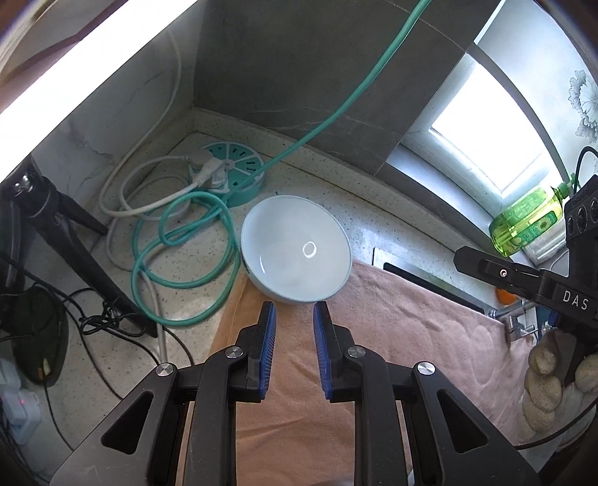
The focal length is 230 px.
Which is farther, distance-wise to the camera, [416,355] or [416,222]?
[416,222]

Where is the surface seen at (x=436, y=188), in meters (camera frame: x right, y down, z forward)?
(0.272, -0.115, 0.371)

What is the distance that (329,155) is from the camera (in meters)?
0.36

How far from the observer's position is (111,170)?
21.5 centimetres

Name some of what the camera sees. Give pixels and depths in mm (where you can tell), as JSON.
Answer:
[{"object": "round teal power strip", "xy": [234, 172], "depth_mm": 304}, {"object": "green bottle", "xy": [523, 221]}, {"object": "white bowl", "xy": [295, 250], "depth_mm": 235}, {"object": "black tripod leg", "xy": [71, 232]}, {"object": "pink towel", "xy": [411, 318], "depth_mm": 276}]

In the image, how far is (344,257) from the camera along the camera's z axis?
0.23 meters

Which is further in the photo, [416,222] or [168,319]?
[416,222]

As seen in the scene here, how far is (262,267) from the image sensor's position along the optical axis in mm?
198

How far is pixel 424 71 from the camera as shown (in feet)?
0.65

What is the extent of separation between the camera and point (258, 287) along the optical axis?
18.9 cm

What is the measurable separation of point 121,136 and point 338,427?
1.382 feet

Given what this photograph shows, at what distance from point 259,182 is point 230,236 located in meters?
0.10

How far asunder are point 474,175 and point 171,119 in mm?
627

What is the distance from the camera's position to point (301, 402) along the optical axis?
188mm

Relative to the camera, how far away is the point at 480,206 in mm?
435

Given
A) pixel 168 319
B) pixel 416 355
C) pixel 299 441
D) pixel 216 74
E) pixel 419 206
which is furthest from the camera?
pixel 419 206

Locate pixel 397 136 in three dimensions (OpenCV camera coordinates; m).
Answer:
(0.158, -0.172, 0.298)

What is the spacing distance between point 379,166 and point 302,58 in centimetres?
21.5
